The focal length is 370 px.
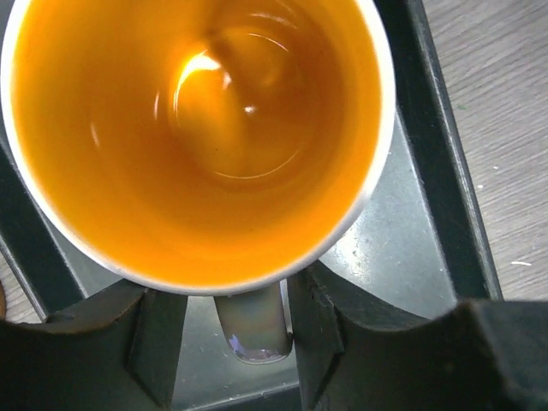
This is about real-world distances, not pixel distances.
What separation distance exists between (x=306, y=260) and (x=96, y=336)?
0.042 m

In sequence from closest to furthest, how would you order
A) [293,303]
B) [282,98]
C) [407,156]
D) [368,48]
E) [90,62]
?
[368,48], [90,62], [293,303], [282,98], [407,156]

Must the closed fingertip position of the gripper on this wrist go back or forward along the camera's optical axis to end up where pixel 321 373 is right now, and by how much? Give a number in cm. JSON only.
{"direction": "back", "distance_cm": 6.2}

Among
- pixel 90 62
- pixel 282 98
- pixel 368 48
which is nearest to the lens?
pixel 368 48

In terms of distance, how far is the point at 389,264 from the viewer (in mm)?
214

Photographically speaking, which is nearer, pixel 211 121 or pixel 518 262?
pixel 211 121

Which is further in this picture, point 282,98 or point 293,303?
point 282,98

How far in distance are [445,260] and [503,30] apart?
4.61 inches

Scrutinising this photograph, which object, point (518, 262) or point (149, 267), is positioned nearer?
point (149, 267)

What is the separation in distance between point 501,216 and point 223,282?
182 mm

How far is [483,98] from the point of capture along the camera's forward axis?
0.191m

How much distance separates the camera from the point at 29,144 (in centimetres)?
7.6

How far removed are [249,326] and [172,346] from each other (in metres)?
0.028

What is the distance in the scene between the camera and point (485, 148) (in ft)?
0.646

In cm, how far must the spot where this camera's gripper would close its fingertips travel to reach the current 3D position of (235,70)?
7.5

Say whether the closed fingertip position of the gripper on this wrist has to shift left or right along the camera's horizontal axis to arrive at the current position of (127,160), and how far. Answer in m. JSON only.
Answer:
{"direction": "left", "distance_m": 0.033}

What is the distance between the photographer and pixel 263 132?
0.520 feet

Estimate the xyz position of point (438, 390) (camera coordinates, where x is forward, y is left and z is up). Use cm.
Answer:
(4.3, -1.9, -2.1)

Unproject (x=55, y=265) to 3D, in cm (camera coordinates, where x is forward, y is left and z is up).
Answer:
(21.3, 13.3, -3.7)

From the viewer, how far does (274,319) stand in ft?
0.368

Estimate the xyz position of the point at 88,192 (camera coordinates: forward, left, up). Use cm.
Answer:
(9.3, 4.9, 0.3)

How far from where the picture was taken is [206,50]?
14.9cm

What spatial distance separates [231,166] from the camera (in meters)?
0.160

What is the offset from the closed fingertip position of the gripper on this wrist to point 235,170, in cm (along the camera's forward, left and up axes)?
(1.2, 0.2, 3.4)

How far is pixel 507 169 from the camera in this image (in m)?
0.199

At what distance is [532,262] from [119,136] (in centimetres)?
21.9
